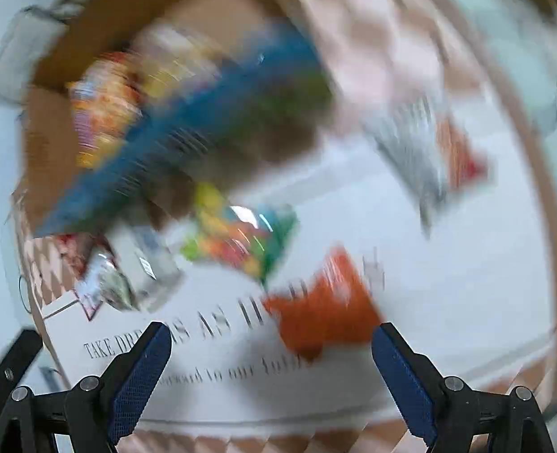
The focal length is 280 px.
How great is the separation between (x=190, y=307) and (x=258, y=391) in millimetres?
125

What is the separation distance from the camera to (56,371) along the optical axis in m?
0.427

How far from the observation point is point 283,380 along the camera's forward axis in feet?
0.869

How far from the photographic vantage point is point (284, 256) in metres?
0.259

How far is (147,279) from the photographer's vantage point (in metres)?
0.297

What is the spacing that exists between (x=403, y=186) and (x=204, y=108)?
17.3 centimetres

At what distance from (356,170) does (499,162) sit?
0.147 m

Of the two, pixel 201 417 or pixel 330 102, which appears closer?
pixel 330 102

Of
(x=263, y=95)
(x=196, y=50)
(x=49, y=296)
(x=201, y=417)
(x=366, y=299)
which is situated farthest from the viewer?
(x=49, y=296)

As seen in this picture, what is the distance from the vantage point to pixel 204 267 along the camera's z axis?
28.5 cm

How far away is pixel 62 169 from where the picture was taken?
289mm

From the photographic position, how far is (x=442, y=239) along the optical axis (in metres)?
0.217

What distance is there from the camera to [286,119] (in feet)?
0.801

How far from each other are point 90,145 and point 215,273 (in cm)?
22.8

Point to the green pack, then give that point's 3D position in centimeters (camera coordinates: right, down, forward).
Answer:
(241,232), at (-3.4, 0.6, 25.0)

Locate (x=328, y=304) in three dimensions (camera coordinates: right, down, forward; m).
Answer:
(0.042, 0.064, 0.223)

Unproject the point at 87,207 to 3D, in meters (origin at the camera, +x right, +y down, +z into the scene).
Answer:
(-0.191, -0.023, 0.230)

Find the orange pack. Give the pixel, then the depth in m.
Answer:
(326, 304), 0.224 m
